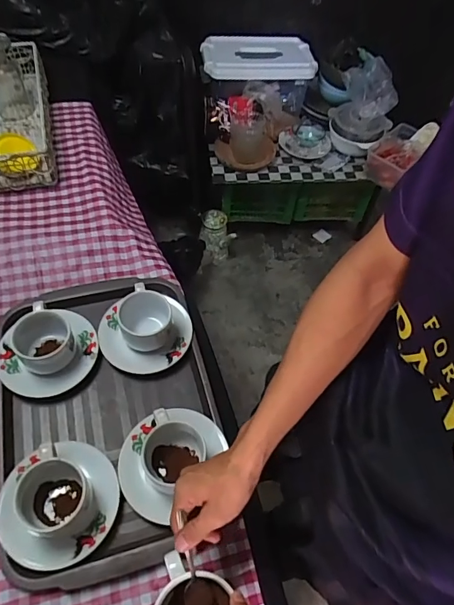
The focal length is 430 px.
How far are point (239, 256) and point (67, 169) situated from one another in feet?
3.115

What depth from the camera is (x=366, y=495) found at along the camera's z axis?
0.378 meters

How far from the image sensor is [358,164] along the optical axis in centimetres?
148.0

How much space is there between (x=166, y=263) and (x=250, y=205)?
82.7cm

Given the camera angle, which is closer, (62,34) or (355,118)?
(62,34)

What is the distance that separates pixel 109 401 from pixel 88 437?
0.058 meters

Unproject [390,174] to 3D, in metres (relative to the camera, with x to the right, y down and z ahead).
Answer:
(0.538, -0.422, 1.415)

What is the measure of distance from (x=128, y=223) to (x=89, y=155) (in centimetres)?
16.8

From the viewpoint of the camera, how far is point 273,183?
1436 mm

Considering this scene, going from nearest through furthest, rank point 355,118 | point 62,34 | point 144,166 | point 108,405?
point 108,405
point 62,34
point 144,166
point 355,118

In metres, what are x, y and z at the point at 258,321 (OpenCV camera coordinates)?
(0.114, 0.066, 1.540)

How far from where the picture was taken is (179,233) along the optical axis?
63.64 inches

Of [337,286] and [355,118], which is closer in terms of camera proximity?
[337,286]

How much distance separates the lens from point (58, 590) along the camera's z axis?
510mm

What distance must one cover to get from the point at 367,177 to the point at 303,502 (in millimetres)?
1239

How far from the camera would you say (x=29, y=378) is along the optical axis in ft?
2.062

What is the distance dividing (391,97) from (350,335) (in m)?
1.294

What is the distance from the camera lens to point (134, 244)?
0.795m

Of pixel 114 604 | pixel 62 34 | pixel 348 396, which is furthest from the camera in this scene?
pixel 62 34

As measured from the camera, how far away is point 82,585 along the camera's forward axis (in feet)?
1.662

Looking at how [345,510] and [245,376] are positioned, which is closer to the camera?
[345,510]

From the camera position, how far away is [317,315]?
0.429 meters

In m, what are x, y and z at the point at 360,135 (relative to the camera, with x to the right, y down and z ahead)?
(0.453, -0.566, 1.462)
